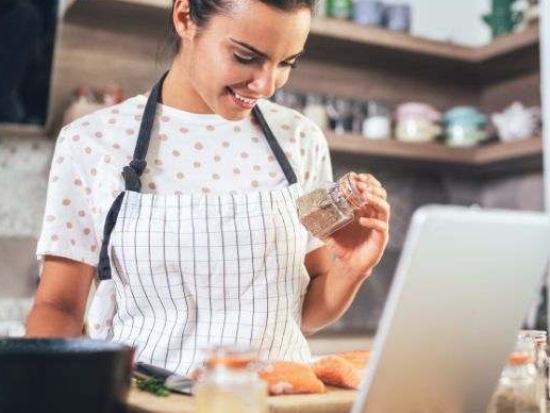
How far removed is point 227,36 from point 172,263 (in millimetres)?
400

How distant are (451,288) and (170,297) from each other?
81cm

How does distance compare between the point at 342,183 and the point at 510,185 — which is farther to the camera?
the point at 510,185

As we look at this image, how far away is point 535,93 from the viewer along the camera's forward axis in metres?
3.43

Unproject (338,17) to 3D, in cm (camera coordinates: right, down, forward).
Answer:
(23, -69, 309)

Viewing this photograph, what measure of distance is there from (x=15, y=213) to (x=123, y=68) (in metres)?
0.63

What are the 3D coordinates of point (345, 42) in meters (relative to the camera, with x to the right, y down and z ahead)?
(0.26, -0.62, 3.15)

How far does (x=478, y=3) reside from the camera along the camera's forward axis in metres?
3.80

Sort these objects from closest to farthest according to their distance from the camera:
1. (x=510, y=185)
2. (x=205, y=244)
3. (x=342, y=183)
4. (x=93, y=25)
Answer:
(x=342, y=183), (x=205, y=244), (x=93, y=25), (x=510, y=185)

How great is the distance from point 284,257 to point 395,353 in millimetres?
814

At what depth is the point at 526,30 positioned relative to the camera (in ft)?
10.1

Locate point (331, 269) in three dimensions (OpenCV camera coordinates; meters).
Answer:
(0.10, 0.12, 1.56)

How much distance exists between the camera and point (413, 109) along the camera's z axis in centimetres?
323

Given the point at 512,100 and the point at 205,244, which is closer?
the point at 205,244

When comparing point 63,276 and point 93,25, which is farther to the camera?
point 93,25

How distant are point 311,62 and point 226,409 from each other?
2704 millimetres

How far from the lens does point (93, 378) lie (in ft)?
2.47

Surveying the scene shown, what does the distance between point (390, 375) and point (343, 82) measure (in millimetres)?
2765

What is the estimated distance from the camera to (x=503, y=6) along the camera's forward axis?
326 centimetres

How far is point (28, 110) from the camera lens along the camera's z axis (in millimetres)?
2697

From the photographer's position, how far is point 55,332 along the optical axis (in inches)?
55.9

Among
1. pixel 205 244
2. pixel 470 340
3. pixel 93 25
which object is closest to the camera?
pixel 470 340

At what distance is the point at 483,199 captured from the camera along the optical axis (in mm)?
3679
